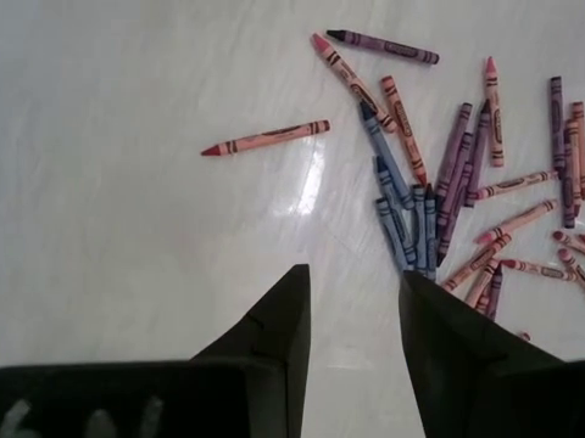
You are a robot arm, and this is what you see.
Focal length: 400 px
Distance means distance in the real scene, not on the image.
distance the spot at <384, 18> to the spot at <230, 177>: 170 millimetres
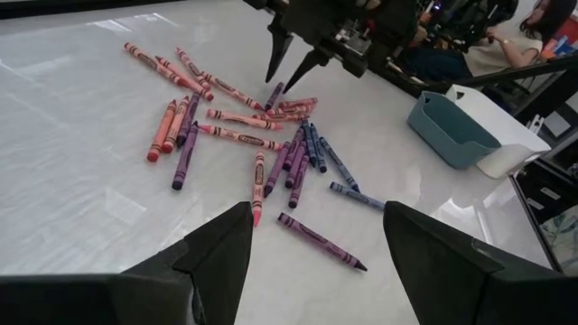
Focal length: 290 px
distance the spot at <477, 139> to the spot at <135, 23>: 558 millimetres
